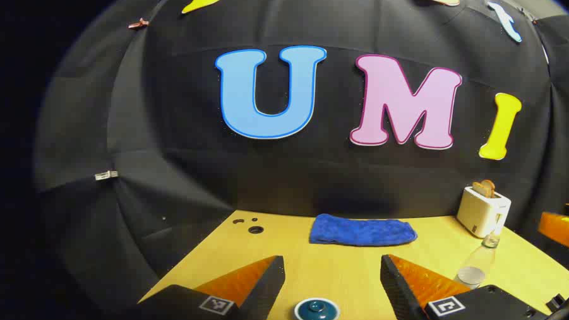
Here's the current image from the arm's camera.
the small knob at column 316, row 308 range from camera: 0.258 m.
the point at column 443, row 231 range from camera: 0.496 m.
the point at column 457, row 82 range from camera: 0.416 m.
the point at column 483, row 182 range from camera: 0.445 m.
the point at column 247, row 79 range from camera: 0.558 m.
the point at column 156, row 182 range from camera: 0.673 m.
